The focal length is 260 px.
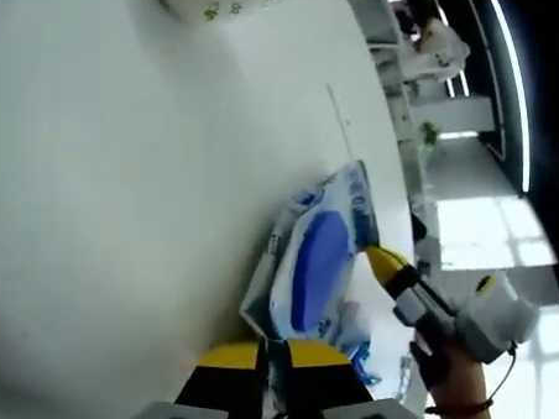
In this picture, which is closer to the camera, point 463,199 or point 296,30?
point 296,30

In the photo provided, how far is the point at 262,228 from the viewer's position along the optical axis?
0.163 meters

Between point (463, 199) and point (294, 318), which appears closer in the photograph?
point (294, 318)

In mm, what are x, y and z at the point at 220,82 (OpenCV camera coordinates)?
(-34, -78, 143)

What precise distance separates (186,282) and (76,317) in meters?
0.054

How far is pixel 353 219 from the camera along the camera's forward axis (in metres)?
0.253

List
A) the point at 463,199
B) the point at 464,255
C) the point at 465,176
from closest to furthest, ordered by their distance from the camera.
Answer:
the point at 464,255 → the point at 463,199 → the point at 465,176

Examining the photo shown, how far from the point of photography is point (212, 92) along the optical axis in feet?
0.448

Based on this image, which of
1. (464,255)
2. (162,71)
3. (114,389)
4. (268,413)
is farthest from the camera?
(464,255)

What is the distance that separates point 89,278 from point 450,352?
279 millimetres

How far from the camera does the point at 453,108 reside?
4.291 meters

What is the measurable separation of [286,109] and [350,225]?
123mm

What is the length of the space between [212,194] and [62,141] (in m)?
0.079

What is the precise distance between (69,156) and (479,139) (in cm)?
675.5

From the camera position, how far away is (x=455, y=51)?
1.584 m

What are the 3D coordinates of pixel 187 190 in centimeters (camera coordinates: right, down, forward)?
(-4.3, -0.9, 11.8)

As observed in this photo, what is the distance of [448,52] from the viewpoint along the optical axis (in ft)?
5.299

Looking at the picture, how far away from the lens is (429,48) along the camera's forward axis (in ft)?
5.467

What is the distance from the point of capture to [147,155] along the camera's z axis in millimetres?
101

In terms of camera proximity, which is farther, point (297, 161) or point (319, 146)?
point (319, 146)

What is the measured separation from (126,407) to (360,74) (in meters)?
0.609

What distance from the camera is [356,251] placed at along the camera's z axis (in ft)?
0.897

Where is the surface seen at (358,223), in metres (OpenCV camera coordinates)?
(0.081, 0.013, 0.261)
